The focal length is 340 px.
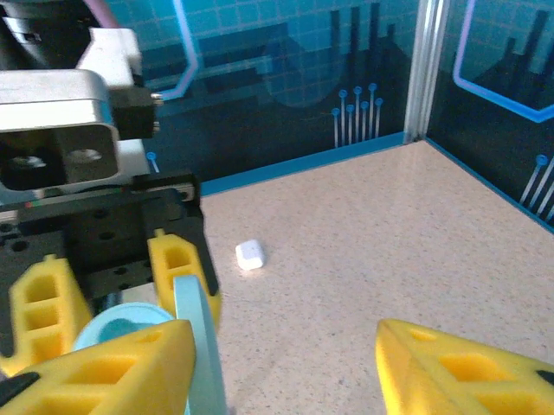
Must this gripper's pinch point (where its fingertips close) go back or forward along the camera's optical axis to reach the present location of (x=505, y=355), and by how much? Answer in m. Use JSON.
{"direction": "back", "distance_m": 0.025}

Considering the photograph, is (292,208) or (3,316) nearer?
(3,316)

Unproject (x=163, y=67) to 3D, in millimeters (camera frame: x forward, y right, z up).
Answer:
(640, -219, 274)

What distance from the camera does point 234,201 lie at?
2.362 ft

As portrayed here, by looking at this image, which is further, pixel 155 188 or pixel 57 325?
pixel 155 188

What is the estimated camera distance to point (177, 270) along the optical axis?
0.149 m

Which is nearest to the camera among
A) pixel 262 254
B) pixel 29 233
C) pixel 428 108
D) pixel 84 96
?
pixel 84 96

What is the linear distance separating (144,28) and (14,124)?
0.599 metres

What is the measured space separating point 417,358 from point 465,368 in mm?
13

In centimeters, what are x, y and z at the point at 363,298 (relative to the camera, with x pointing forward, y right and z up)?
(50.1, 12.7, -13.0)

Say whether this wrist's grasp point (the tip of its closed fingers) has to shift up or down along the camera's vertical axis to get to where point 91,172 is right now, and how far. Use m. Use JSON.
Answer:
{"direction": "up", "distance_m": 0.050}

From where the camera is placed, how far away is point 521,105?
0.582 meters

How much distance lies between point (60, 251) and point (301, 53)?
66.7 centimetres

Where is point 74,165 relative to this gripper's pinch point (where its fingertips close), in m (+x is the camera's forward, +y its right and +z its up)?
(0.031, -0.077, 0.051)

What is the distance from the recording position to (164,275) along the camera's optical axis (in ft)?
0.481

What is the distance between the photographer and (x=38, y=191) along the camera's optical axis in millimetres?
156

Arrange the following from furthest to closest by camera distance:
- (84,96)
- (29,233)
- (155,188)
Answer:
(155,188) > (29,233) > (84,96)

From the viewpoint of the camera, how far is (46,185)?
0.129m

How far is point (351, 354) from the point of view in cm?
43.9

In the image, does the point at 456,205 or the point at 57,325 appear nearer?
the point at 57,325

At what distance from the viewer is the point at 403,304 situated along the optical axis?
0.486 metres

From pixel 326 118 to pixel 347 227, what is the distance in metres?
0.309

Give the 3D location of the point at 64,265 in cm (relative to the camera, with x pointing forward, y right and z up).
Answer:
(13.7, -8.7, -2.2)

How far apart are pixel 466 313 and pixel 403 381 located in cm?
46.5

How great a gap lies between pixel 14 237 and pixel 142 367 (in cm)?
12.4

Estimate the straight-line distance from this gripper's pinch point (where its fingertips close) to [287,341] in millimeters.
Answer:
397

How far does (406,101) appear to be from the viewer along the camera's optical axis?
2.733ft
